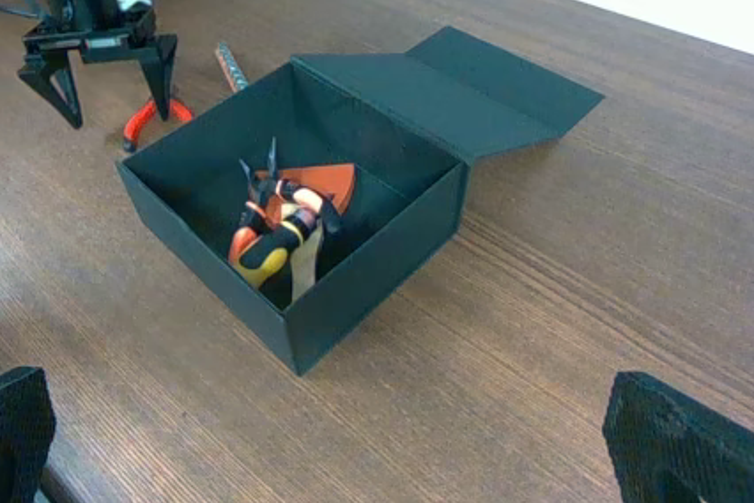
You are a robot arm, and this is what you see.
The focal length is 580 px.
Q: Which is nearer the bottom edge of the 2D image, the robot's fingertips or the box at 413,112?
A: the robot's fingertips
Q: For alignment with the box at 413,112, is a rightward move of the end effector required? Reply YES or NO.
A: YES
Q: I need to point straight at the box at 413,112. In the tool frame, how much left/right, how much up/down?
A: right 6.8 cm; down 6.9 cm
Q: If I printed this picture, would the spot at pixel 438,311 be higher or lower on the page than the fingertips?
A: higher
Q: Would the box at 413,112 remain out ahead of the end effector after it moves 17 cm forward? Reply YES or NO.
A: YES
